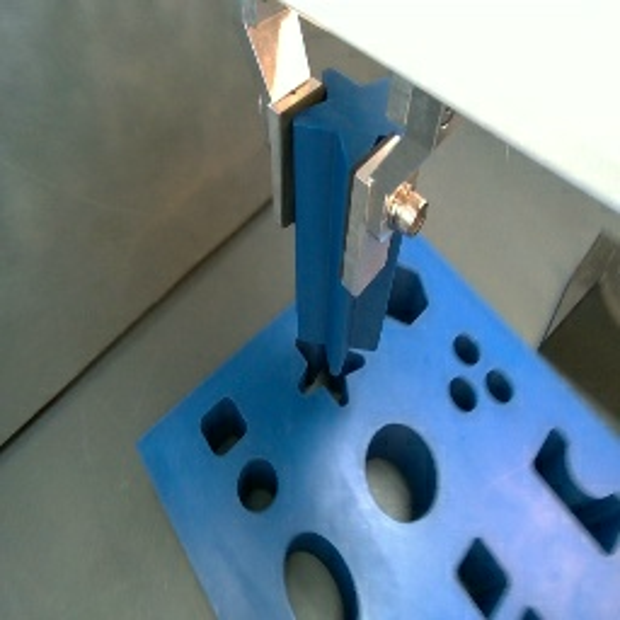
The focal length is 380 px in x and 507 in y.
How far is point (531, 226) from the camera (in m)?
0.385
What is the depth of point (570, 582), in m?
0.199
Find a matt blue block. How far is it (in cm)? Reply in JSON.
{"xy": [504, 524], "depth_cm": 20.9}
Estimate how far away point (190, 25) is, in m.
0.306
